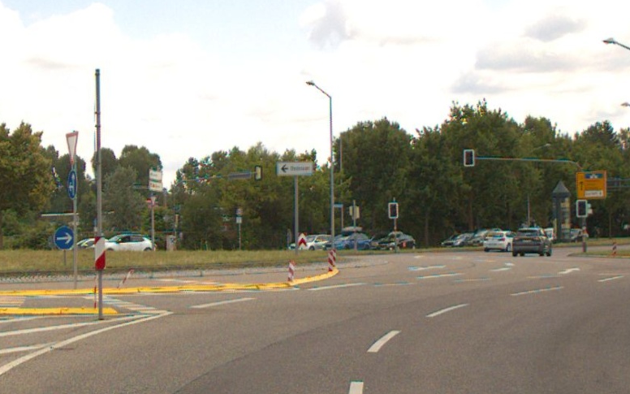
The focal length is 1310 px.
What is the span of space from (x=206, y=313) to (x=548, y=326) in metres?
5.46

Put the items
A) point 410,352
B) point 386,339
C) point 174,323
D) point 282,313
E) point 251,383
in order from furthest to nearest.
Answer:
1. point 282,313
2. point 174,323
3. point 386,339
4. point 410,352
5. point 251,383

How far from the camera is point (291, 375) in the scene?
13.2 metres

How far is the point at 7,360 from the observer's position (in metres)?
14.2

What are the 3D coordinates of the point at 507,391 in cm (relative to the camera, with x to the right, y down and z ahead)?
(179, 174, 1249)

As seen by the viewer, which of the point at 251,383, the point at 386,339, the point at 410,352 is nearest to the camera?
the point at 251,383

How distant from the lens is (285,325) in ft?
64.0

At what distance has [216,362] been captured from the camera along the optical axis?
14.4 meters

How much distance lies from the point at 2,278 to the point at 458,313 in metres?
12.7

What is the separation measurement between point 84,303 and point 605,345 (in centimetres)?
1016

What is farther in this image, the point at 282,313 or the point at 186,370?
the point at 282,313

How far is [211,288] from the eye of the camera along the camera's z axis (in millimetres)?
28068

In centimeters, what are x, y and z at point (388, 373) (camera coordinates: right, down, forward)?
(75, 175, 1372)

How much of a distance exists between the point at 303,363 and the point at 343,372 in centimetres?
82

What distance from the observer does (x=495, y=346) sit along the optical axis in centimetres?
1671

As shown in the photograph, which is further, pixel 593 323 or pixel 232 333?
pixel 593 323

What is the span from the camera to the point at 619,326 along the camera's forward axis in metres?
19.7

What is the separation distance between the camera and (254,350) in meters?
15.8

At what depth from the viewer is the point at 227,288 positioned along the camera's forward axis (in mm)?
28180

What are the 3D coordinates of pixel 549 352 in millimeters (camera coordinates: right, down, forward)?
(2809, 1788, 16150)

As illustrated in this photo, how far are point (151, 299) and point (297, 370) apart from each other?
36.9 ft

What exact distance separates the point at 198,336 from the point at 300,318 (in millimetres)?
3698
